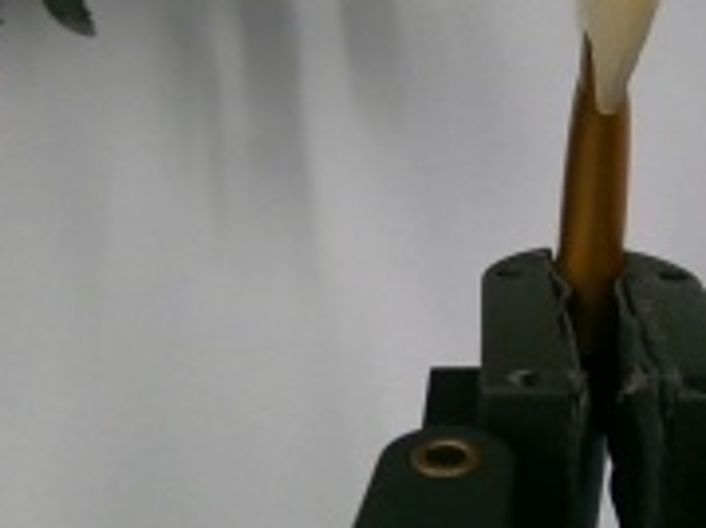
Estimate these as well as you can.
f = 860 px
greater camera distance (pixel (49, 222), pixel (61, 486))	pixel (49, 222)
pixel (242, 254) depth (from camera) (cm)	30.5
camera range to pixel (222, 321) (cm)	29.4
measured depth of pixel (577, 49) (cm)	31.3
